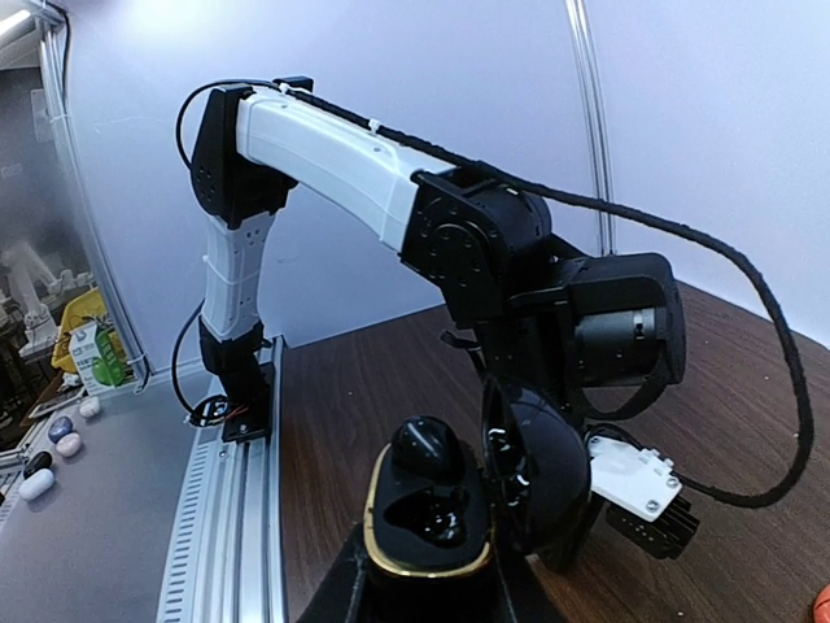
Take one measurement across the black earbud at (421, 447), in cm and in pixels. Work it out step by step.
Real size ≈ 1.4 cm
Endpoints: (392, 447), (459, 447)
Size in pixels = 459 - 392 = 67 px
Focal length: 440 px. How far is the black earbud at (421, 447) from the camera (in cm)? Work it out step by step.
Distance = focal length × real size / size in pixels = 440 × 1.4 / 67 = 9.2 cm
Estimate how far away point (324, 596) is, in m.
0.063
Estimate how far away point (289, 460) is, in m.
0.477
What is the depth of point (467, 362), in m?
0.608
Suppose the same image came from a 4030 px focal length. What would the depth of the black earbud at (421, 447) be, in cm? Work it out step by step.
Distance = focal length × real size / size in pixels = 4030 × 1.4 / 67 = 84.2 cm
